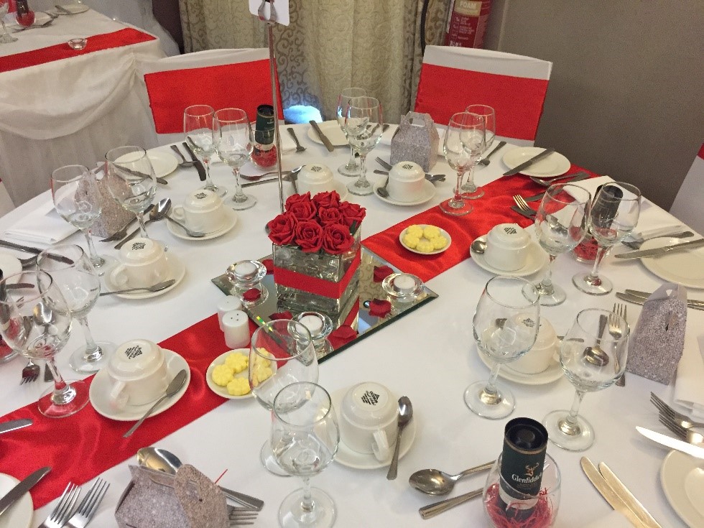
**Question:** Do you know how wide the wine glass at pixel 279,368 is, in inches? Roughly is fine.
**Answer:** Approximately 3 in

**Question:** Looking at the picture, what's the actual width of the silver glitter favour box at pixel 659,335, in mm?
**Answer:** Approximately 66 mm

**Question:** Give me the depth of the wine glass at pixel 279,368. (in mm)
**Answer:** Approximately 963 mm

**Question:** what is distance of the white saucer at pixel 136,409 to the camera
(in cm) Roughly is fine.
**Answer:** Approximately 106 cm

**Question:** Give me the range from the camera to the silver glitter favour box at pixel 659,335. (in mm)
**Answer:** Approximately 1104 mm

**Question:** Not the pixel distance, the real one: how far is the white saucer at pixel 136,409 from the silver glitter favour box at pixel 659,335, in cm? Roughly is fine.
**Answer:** Approximately 68 cm

